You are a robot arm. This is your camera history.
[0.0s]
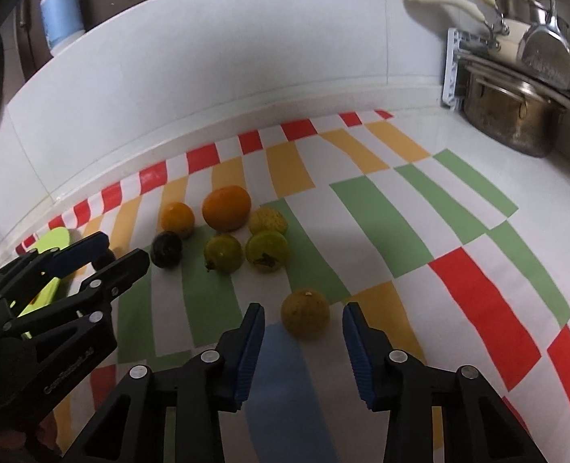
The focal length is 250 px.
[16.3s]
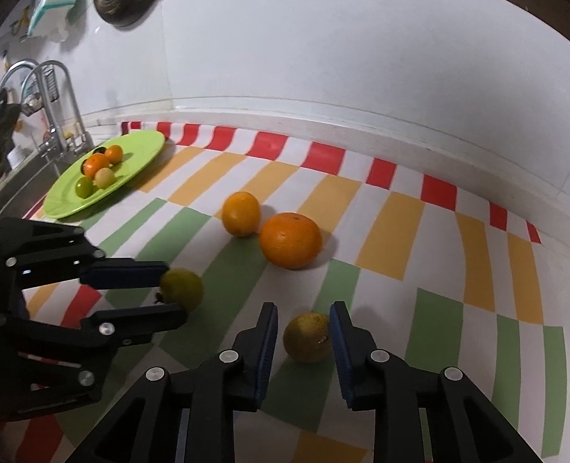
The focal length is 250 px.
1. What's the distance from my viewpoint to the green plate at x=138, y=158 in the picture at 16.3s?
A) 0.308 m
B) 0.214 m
A
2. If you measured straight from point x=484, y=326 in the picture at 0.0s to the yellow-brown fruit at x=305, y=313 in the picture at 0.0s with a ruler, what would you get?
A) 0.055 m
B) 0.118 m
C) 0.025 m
B
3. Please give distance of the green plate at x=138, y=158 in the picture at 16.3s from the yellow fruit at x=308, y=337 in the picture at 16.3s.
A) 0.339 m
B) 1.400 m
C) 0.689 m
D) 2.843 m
A
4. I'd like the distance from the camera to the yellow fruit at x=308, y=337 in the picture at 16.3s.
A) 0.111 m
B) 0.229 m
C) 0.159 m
A
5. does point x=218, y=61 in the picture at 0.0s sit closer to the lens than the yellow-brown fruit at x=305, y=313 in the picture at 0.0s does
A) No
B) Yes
A
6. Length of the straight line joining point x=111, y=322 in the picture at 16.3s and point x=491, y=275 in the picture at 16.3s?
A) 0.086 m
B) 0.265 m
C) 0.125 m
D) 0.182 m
B
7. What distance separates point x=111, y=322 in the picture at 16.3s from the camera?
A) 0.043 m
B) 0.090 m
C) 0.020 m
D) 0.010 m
B
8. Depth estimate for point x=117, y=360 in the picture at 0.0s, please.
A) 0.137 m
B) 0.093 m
A
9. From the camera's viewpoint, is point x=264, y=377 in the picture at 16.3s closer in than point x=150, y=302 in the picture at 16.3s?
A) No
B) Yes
B
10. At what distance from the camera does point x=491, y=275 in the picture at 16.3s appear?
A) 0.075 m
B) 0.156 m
B
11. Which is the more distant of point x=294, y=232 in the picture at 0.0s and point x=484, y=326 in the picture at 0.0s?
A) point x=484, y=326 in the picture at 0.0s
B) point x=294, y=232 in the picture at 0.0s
B
